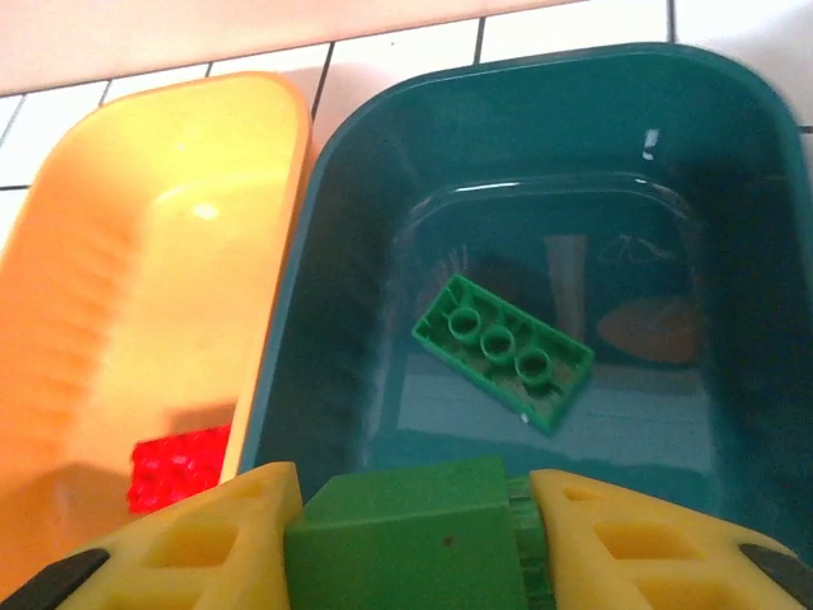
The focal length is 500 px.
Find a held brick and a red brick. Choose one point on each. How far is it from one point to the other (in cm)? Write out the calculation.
Held brick: pixel (396, 531), depth ~ 7.1 cm
Red brick: pixel (179, 469), depth ~ 21.5 cm
Gap in the image plane ~ 10.3 cm
Depth gap = 21.5 - 7.1 = 14.4 cm
Straight-line distance = sqrt(gap in the image plane**2 + depth gap**2) = sqrt(10.3**2 + 14.4**2) = 17.7 cm
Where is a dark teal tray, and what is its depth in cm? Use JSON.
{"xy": [295, 331], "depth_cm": 18.3}
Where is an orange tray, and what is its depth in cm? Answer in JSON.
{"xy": [141, 254], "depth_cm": 30.3}
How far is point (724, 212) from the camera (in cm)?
18.6
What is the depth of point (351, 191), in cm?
21.3
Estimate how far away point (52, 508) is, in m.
0.25
